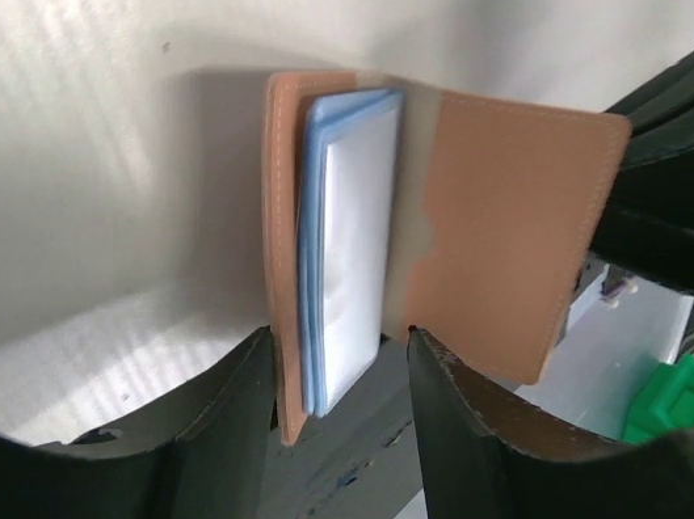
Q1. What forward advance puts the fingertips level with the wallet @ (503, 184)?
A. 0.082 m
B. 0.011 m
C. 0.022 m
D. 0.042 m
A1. D

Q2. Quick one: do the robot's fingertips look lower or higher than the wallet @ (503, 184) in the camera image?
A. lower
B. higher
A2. A

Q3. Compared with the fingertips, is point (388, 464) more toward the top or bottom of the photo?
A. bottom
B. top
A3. A

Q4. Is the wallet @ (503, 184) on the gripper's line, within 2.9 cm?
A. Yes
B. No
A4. B

